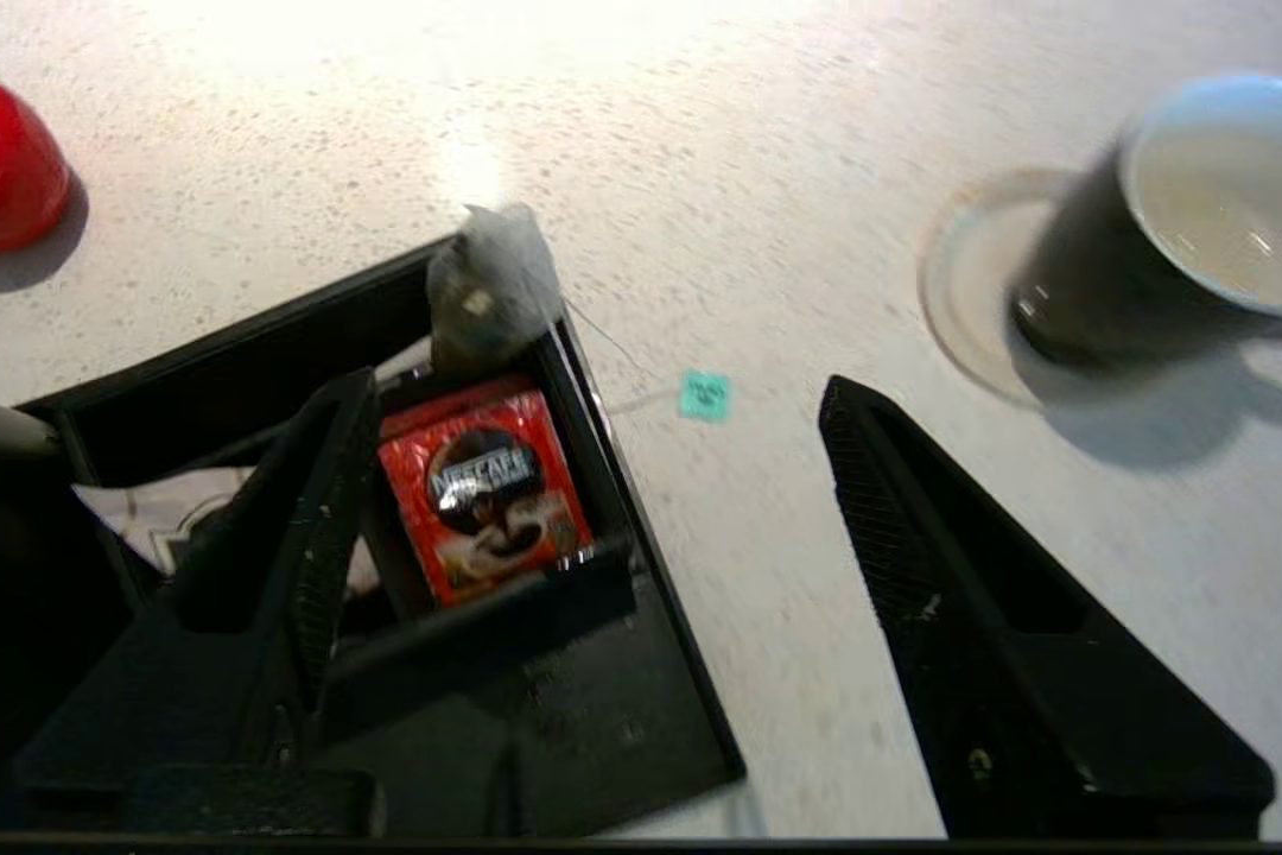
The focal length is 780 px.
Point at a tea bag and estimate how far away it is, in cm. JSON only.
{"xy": [489, 285], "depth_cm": 24.2}
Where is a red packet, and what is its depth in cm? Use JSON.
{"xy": [483, 487], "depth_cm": 29.2}
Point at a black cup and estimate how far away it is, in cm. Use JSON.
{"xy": [1166, 226], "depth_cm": 27.0}
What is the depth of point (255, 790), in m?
0.06
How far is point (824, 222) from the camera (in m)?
0.37
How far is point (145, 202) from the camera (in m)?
0.39
